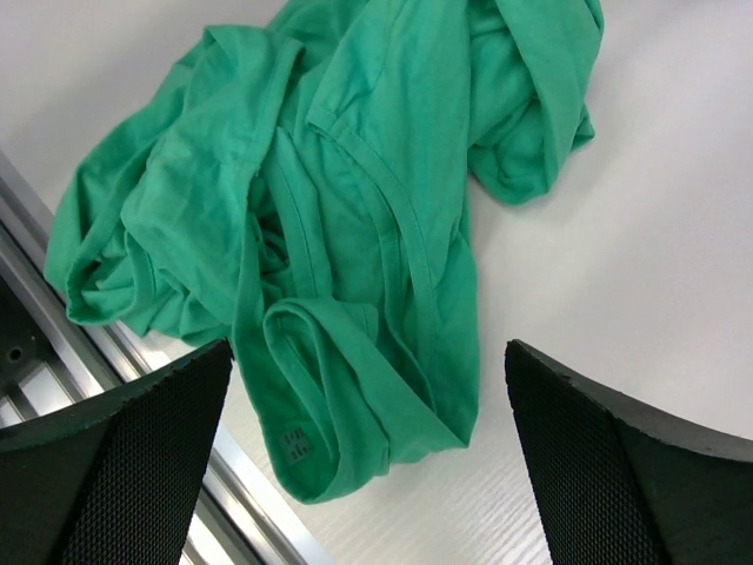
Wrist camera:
Question: How far do the fingertips need to slide left or right to match up with the green cloth at (275, 208)?
Answer: 4.8 centimeters left

Question: Still short of the green cloth at (275, 208) after the jaws advance 6 centimeters straight ahead?
Answer: yes

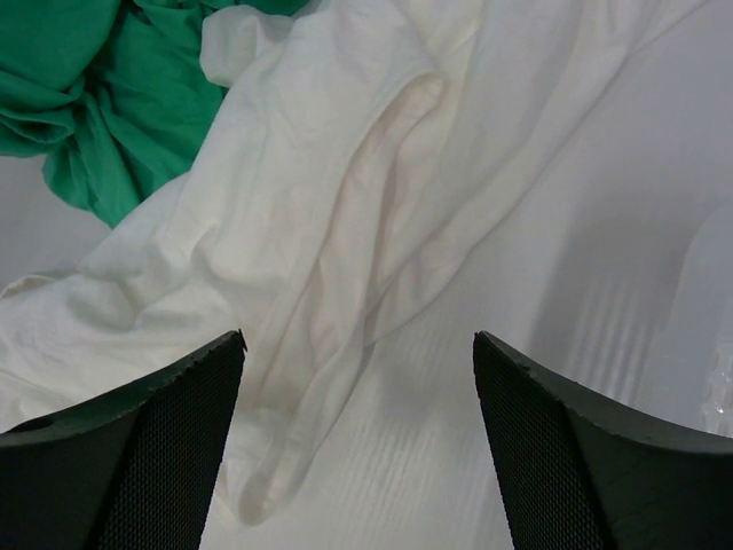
Question: How far do the fingertips need to slide left or right to match up with the garment at (318, 220)?
Answer: 2.2 centimeters left

Question: Still short of the garment at (318, 220) after the jaws advance 4 centimeters straight ahead?
Answer: yes

